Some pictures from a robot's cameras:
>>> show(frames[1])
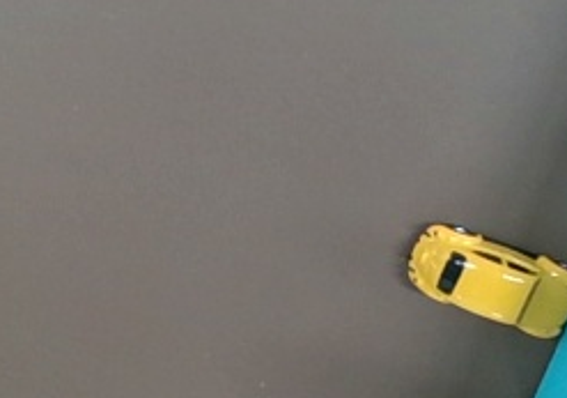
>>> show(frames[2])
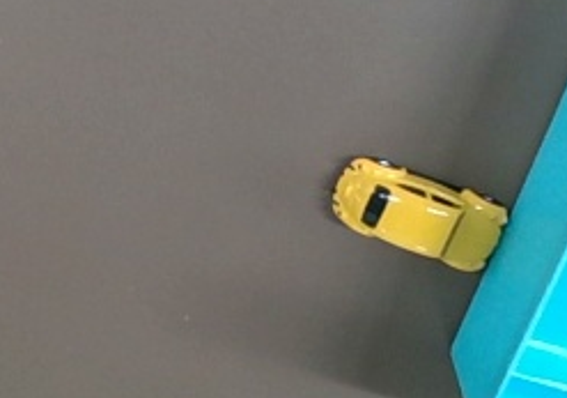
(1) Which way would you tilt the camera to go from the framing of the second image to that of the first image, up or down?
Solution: up
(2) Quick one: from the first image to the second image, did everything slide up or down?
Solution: up
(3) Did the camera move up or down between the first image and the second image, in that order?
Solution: down
